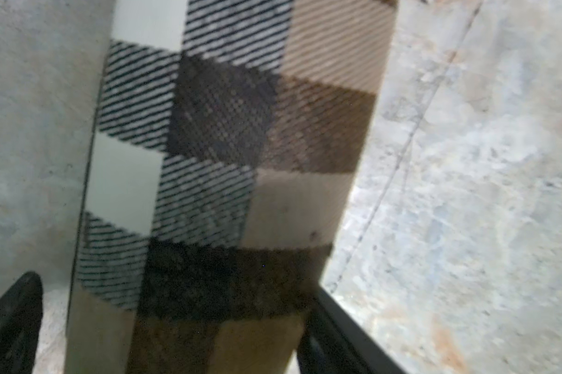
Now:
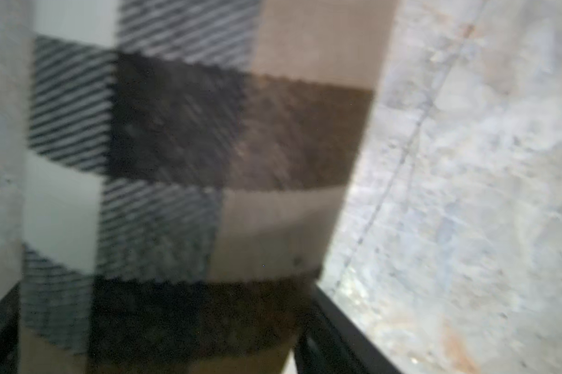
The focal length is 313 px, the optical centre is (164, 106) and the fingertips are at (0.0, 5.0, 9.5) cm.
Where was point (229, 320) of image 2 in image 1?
[256, 283]
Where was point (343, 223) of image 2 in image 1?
[345, 221]
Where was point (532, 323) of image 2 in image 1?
[512, 321]
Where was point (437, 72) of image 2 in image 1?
[426, 90]
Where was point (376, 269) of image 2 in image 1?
[374, 265]
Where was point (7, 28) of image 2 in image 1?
[62, 37]
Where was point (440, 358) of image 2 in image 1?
[430, 352]
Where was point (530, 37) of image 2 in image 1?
[503, 64]
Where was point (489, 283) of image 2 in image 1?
[473, 282]
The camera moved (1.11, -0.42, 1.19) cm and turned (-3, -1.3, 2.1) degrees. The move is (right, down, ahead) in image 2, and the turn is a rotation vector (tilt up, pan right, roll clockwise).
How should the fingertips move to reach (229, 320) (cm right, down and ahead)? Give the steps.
Same point in image 1: (256, 283)
Lens distortion: small
Without the rotation = (256, 283) rotated by (3, 1.3, -2.1) degrees = (267, 260)
Disparity in y = 260 - 320 = -60 px
Pixels from centre = 260 - 106 = 154 px
Depth = (focal length * move down - pixels from centre * move ahead) / disparity = (313 * (-0.42) - 154 * 1.19) / (-60) = (-131.46 - 183.26) / (-60) = -314.72 / (-60) = 5.2 cm
Right of the camera: about 1.1 cm
Down from the camera: about 3.3 cm
Offset = (right, down, depth) - fingertips = (1.1, 3.3, 5.2) - (0.0, 5.0, 9.5) = (1.1, -1.7, -4.3) cm
Would closing now pinch that exact spot? no
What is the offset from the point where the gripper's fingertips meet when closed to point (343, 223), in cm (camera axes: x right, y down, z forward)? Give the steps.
Same point in image 1: (345, 221)
Lens distortion: small
Without the rotation = (345, 221) rotated by (3, 1.3, -2.1) degrees = (355, 197)
Disparity in y = 197 - 223 = -26 px
Pixels from centre = 197 - 106 = 91 px
Depth = (focal length * move down - pixels from centre * move ahead) / disparity = (313 * (-0.42) - 91 * 1.19) / (-26) = (-131.46 - 108.29) / (-26) = -239.75 / (-26) = 9.2 cm
Right of the camera: about 5.3 cm
Down from the camera: about 3.2 cm
Offset = (right, down, depth) - fingertips = (5.3, 3.2, 9.2) - (0.0, 5.0, 9.5) = (5.3, -1.8, -0.3) cm
Would closing now pinch that exact spot? no
